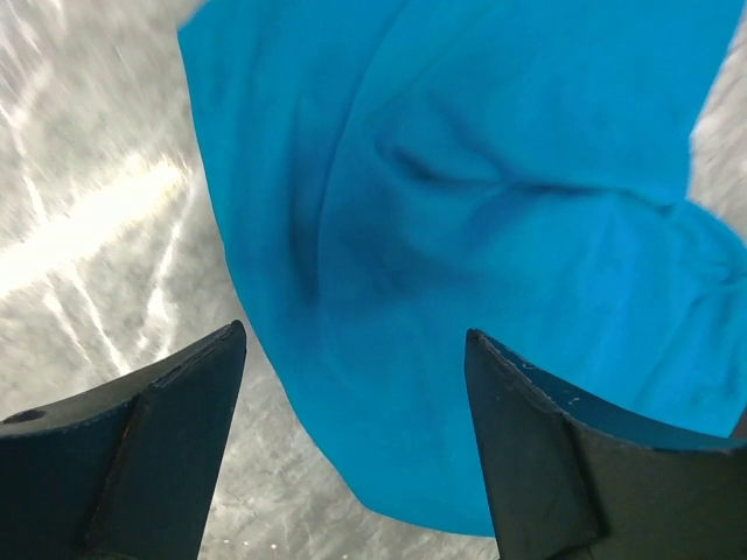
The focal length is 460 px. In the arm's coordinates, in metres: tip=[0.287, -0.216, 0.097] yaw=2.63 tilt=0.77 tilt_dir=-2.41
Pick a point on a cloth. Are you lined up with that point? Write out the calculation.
Cloth: at (432, 169)
Where the gripper would land if lowered vertically: (317, 297)
Gap right in the picture ≈ 0.051 m
Gap up in the picture ≈ 0.060 m
Picture right, in the arm's axes = (cos(yaw), sin(yaw)) = (cos(2.63), sin(2.63)) = (-0.872, 0.490)
Picture up, in the arm's axes = (-sin(yaw), cos(yaw)) = (-0.490, -0.872)
Move = gap right × picture right + gap up × picture up = 0.051 × (-0.872, 0.490) + 0.060 × (-0.490, -0.872) = (-0.074, -0.027) m
Goal = tip + move = (0.287, -0.216) + (-0.074, -0.027) = (0.213, -0.243) m
Length of the move = √((-0.074)² + (-0.027)²) = 0.079 m
Lined up (within 0.02 m)? 0.079 ≥ 0.02, so no
